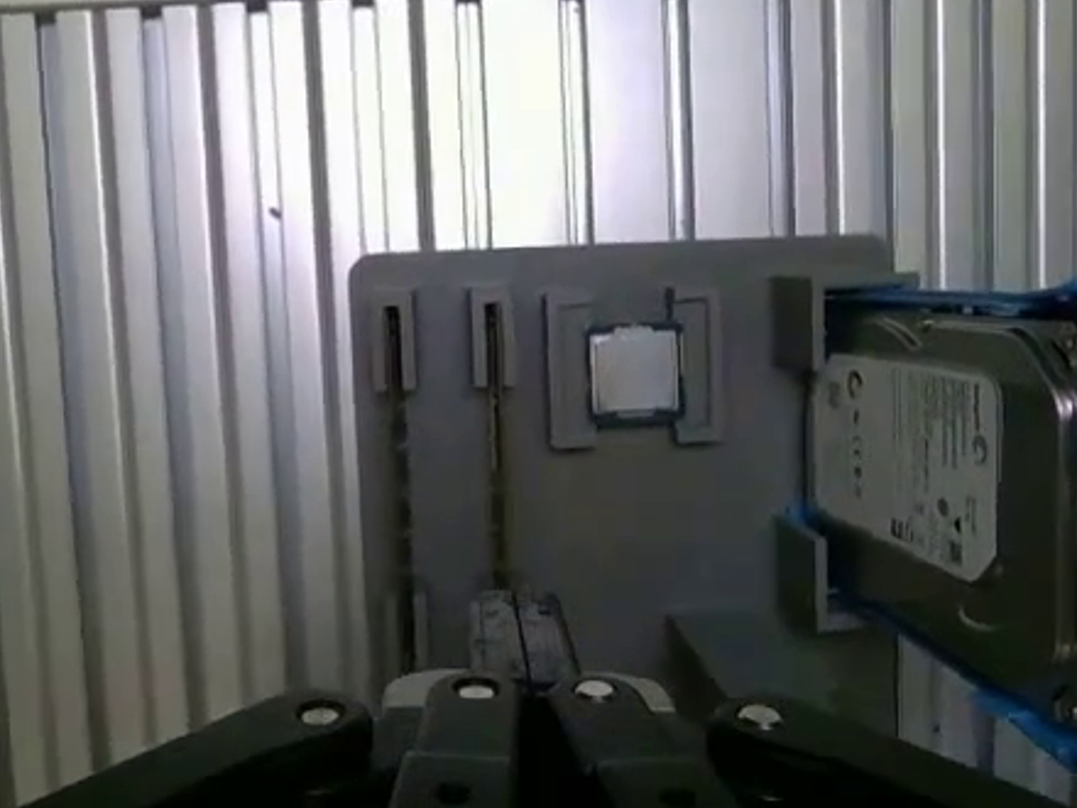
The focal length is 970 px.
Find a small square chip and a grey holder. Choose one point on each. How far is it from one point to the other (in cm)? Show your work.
Small square chip: pixel (632, 373), depth ≈ 35.6 cm
Grey holder: pixel (613, 539), depth ≈ 37.1 cm
Gap across the image ≈ 6.4 cm
Depth gap = 37.1 − 35.6 = 1.5 cm
Distance = √(gap across the image² + depth gap²) = √(6.4² + 1.5²) = 6.6 cm
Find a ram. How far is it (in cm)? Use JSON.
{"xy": [498, 466], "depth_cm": 36.6}
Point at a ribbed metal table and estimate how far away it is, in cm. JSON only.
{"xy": [96, 368], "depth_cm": 37.1}
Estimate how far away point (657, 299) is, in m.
0.363
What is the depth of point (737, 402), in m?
0.368
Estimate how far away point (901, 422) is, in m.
0.296
